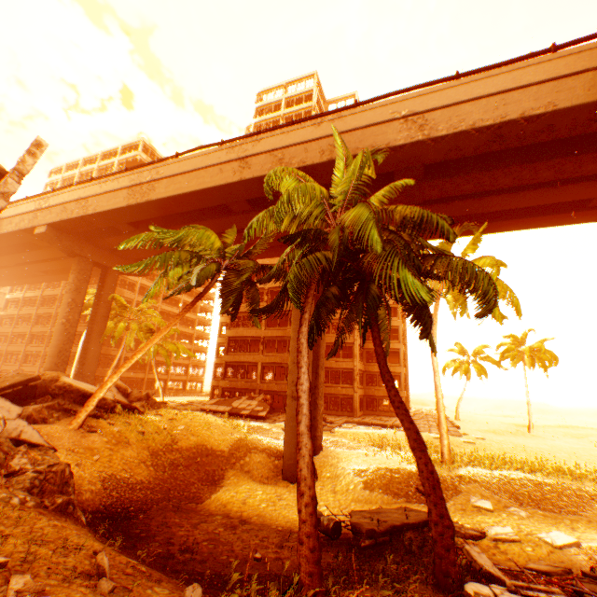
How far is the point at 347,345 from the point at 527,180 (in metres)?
23.8

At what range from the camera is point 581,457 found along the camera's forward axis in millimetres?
21719

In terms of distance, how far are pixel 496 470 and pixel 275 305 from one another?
15682mm

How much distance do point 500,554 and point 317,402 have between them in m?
11.8

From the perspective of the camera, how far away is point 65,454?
1129 centimetres

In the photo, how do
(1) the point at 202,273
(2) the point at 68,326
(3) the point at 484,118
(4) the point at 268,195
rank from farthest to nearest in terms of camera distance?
(2) the point at 68,326
(3) the point at 484,118
(1) the point at 202,273
(4) the point at 268,195

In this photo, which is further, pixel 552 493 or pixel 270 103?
pixel 270 103

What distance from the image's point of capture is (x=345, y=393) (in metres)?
34.8

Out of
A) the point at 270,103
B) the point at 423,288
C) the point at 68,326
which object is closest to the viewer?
the point at 423,288

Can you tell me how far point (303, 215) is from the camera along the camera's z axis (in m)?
9.80

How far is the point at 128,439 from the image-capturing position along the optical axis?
47.9 ft

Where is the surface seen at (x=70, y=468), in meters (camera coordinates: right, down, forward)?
(-7.07, 5.28, 9.25)

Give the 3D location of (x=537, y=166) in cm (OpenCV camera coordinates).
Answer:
(1338, -738, 1669)

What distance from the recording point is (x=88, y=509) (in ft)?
30.9

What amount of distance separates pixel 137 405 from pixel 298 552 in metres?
17.6

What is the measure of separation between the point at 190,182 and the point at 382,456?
73.2 feet

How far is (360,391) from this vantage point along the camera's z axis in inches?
1435

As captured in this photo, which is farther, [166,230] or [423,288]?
[166,230]

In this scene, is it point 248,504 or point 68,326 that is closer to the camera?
point 248,504

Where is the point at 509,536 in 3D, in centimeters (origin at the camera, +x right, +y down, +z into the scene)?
(754, 850, 1065)

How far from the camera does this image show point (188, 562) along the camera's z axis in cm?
788

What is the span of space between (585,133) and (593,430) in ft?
155

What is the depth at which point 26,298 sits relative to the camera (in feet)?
166
